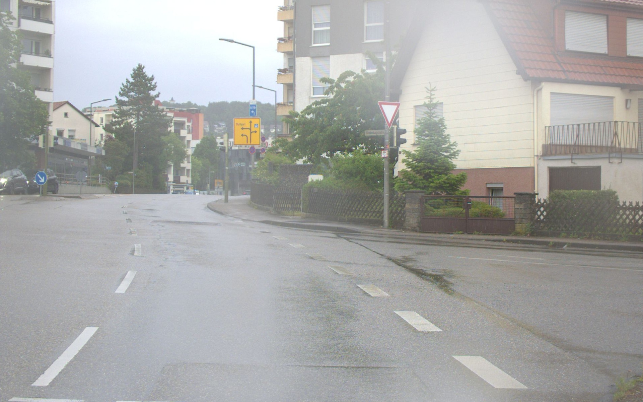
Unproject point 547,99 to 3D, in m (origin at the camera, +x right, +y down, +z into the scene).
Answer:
(6.56, -2.78, 32.96)

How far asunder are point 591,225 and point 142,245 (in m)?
11.7

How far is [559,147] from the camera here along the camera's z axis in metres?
32.9

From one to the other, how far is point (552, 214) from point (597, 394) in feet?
81.6

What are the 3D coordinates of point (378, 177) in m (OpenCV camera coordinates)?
(1.89, -0.62, 36.60)

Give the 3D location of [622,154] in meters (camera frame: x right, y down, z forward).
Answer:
(7.96, -1.11, 30.14)

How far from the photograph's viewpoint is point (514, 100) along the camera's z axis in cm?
3409

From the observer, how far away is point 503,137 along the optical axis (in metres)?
34.5

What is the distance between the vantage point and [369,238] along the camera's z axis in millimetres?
27541

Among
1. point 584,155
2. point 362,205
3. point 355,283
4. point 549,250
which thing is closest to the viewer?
point 355,283

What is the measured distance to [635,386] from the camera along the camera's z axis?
7725 mm

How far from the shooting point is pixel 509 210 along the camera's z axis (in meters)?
32.1

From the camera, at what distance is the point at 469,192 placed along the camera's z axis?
3219 cm

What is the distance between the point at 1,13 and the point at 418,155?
155 ft

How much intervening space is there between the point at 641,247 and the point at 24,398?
19733 mm

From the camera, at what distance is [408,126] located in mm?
39107

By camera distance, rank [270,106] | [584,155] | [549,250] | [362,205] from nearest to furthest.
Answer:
[549,250], [584,155], [362,205], [270,106]

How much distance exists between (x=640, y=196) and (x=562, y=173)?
9.06 feet

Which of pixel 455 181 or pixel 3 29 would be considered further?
pixel 3 29

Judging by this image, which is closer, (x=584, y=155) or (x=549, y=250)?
(x=549, y=250)

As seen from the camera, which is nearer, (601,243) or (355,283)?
(355,283)

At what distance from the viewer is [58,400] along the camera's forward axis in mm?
7709

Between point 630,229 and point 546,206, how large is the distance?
2.30 meters
